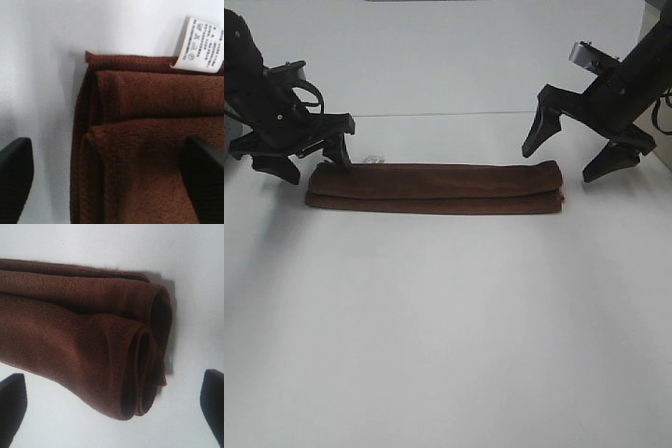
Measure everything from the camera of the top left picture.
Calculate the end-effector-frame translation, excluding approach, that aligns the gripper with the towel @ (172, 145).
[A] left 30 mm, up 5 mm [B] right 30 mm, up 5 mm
B
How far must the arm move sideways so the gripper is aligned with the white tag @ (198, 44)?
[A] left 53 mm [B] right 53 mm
B
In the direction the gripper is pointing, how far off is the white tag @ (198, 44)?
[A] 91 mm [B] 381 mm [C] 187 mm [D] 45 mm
D
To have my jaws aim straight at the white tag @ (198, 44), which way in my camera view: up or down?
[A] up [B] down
A
